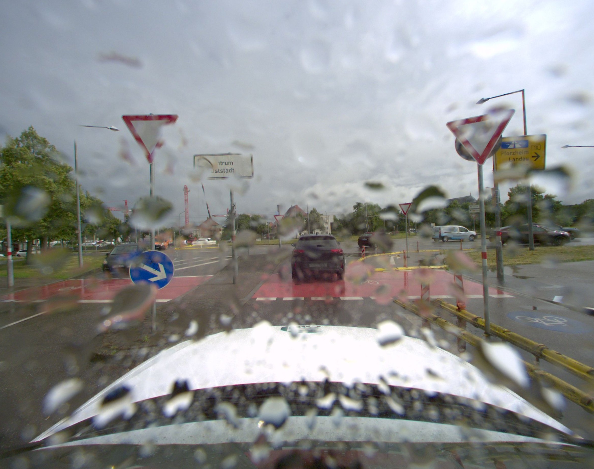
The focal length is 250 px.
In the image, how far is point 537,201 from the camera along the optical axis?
44494mm

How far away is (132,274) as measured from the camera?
360cm

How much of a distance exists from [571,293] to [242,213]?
27.9ft

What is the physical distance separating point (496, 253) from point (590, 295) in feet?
30.4

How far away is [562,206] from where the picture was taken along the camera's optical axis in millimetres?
44670

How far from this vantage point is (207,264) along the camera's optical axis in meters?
3.86

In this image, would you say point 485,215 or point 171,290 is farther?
point 485,215

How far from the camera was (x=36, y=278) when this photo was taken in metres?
13.1

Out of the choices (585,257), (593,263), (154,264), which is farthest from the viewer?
(585,257)

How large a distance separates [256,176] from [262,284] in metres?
3.45

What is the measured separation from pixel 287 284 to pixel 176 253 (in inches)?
168

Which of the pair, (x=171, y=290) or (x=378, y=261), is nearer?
(x=171, y=290)

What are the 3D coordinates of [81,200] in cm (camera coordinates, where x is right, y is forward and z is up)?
(-1623, 1836, 251)

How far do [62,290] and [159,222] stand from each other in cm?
7765

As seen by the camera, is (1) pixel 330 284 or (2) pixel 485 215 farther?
(2) pixel 485 215

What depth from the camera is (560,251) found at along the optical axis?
13.4m

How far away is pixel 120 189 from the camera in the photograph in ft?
11.4

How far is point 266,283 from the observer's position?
7825mm

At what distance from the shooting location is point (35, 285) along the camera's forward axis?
34.5 feet

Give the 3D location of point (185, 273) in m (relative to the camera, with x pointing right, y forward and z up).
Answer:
(-1.81, 3.98, -0.62)

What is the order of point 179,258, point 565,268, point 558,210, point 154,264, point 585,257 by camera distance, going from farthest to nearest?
1. point 558,210
2. point 585,257
3. point 565,268
4. point 179,258
5. point 154,264

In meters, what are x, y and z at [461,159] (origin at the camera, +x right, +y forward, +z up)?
(2.57, 3.82, 1.16)

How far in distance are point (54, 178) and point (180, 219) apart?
930 inches
